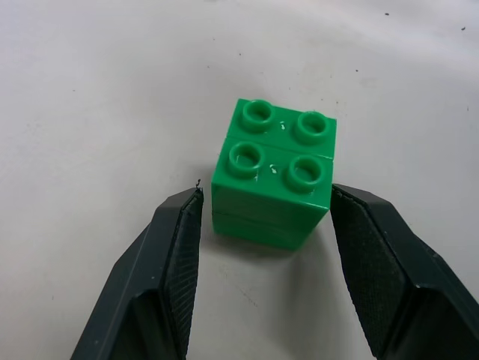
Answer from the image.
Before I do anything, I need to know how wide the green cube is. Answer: 1.3 in
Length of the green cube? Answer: 1.9 in
